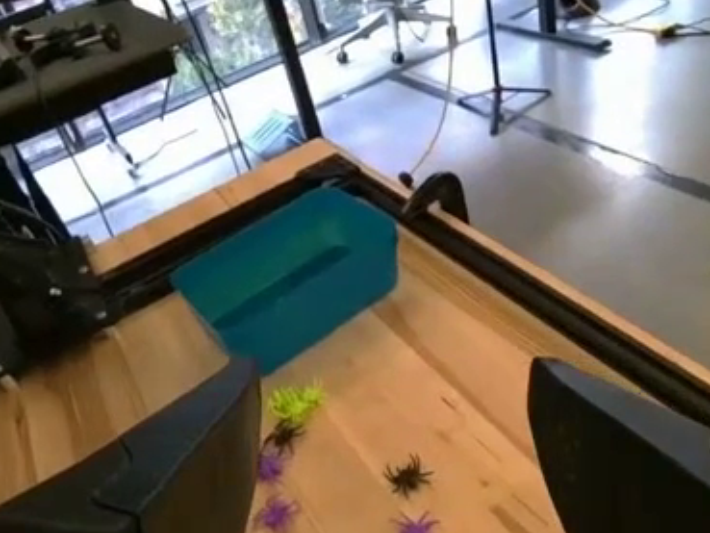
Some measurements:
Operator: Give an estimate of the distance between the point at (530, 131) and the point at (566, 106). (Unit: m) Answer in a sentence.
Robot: The distance from the point at (530, 131) to the point at (566, 106) is 0.24 m.
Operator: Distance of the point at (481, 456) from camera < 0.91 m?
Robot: yes
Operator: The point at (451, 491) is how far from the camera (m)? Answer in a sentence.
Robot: The range from the camera to the point at (451, 491) is 0.41 m.
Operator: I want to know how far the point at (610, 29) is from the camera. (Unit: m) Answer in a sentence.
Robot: From the lens, the point at (610, 29) is about 3.12 m away.
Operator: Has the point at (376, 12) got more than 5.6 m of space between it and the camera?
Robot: no
